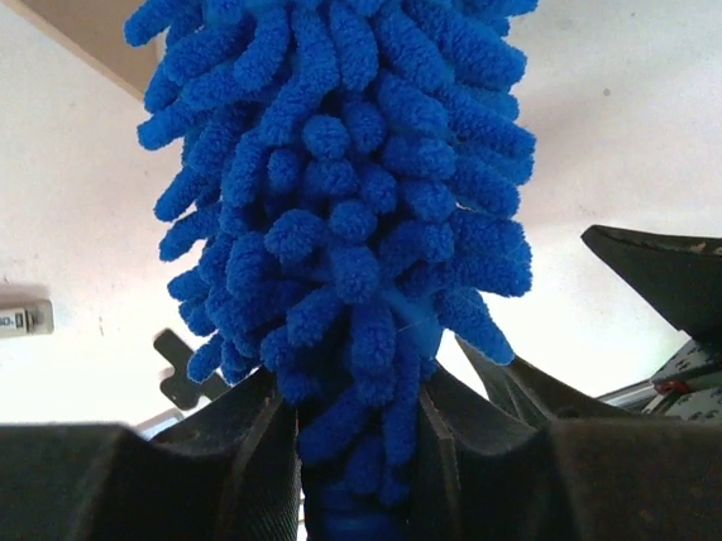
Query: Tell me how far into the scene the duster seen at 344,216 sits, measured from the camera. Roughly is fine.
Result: about 9 cm
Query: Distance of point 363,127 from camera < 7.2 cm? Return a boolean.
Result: false
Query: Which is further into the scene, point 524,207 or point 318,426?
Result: point 524,207
